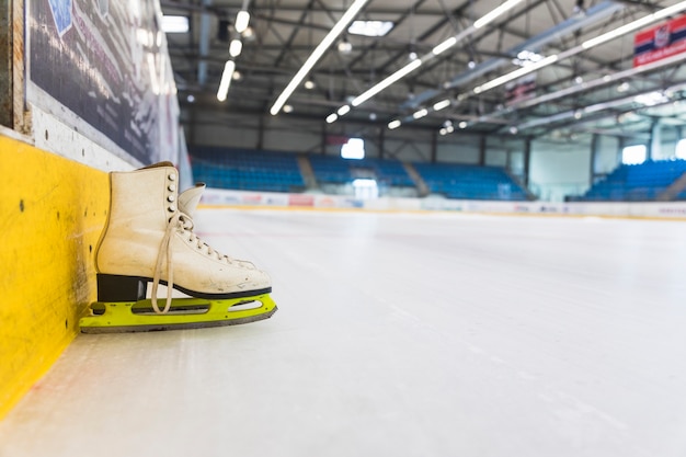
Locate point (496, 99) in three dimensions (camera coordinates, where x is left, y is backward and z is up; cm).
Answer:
(-717, -2016, 602)

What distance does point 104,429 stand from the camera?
608mm

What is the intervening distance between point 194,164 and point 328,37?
12.6 metres

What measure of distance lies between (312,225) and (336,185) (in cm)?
1586

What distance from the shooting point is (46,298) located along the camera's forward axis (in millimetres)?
849

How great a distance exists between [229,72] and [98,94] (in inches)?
426

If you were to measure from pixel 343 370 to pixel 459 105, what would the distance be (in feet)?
68.6

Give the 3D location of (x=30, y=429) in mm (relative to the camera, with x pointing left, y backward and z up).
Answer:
(436, -604, -280)

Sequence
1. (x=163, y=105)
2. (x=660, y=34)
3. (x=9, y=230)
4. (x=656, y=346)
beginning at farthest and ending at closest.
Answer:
(x=660, y=34)
(x=163, y=105)
(x=656, y=346)
(x=9, y=230)

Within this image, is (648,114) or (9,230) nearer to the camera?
(9,230)

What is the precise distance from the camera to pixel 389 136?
25094 millimetres

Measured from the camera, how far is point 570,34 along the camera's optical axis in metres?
12.7

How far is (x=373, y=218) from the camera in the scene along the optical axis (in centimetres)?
952

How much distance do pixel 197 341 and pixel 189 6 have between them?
30.9 feet

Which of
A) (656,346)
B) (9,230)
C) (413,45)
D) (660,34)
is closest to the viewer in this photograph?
(9,230)

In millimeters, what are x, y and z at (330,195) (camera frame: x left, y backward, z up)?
(485, -16672, 1266)

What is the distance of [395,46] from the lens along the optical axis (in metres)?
14.3

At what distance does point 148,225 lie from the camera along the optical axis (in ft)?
3.38

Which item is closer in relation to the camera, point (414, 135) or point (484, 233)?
point (484, 233)

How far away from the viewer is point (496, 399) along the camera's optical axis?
71 cm

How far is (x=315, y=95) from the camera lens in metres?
20.0

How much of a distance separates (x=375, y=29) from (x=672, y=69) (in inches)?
430

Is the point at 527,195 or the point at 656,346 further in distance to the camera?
the point at 527,195
